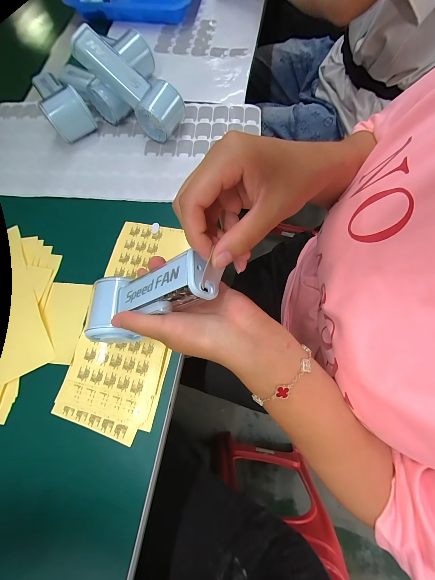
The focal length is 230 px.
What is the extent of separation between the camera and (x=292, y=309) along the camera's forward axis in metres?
0.360

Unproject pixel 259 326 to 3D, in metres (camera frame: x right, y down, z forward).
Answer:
(0.031, 0.027, 0.171)

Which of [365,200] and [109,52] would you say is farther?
[109,52]

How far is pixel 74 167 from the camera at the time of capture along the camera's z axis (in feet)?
1.210

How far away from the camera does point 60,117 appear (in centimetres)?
33.7

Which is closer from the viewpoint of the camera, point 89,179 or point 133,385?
point 133,385

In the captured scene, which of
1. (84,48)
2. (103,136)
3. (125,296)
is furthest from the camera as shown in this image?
(103,136)

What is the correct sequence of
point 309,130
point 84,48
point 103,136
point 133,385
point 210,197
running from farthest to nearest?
point 309,130, point 103,136, point 84,48, point 133,385, point 210,197

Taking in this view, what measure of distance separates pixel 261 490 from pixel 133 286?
990 millimetres

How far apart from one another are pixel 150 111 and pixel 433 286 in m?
0.388

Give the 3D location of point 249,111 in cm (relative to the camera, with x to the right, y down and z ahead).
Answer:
(5.4, -30.1, 38.5)

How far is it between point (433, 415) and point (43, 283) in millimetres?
415

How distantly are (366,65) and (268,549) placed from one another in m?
0.909

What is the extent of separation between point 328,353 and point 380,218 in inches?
4.83

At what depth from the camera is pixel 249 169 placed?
5.55 inches

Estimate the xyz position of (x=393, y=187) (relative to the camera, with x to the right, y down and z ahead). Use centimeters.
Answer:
(13.3, -7.7, 17.2)

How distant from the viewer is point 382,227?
17.7 cm

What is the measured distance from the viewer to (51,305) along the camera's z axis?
12.03 inches

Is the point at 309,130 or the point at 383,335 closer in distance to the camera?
the point at 383,335

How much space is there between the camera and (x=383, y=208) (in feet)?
0.578

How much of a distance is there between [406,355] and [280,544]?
43.0 cm

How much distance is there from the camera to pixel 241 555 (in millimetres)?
352

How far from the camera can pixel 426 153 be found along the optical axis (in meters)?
0.160
